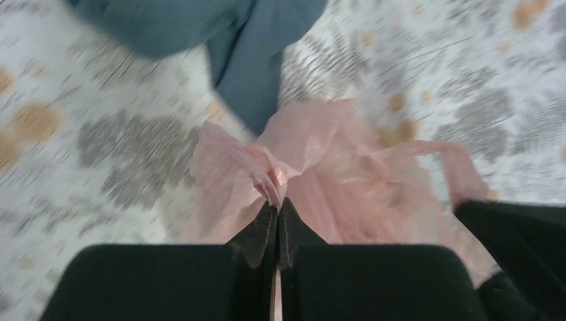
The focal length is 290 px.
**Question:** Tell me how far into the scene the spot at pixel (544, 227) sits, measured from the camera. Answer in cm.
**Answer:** 17.4 cm

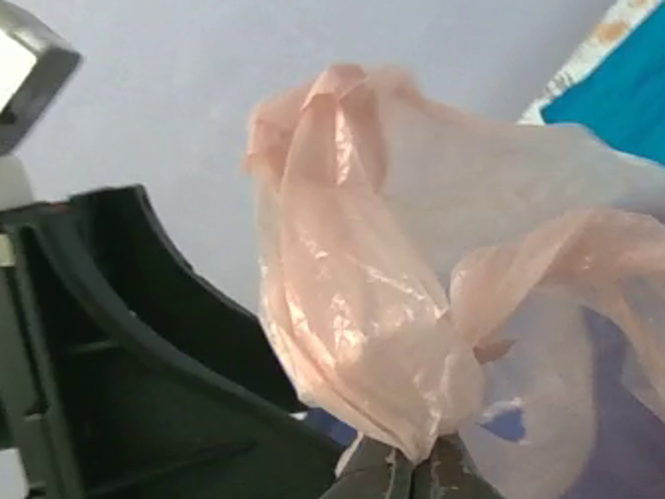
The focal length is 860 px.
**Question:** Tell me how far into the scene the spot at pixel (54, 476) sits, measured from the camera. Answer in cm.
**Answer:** 23.0 cm

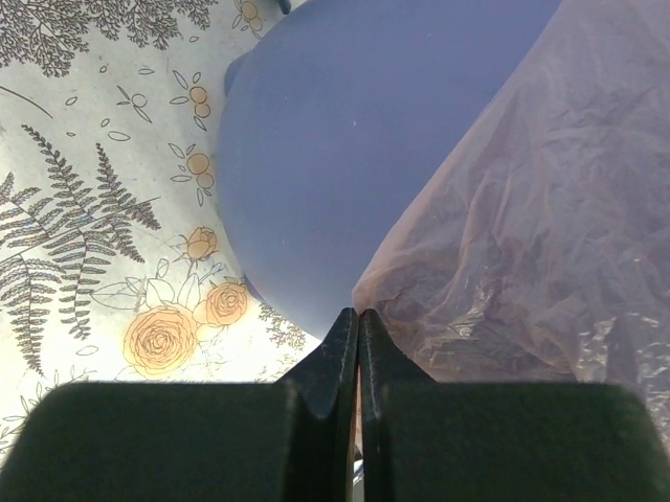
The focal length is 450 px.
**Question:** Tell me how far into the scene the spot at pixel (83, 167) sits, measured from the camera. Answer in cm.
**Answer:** 21.7 cm

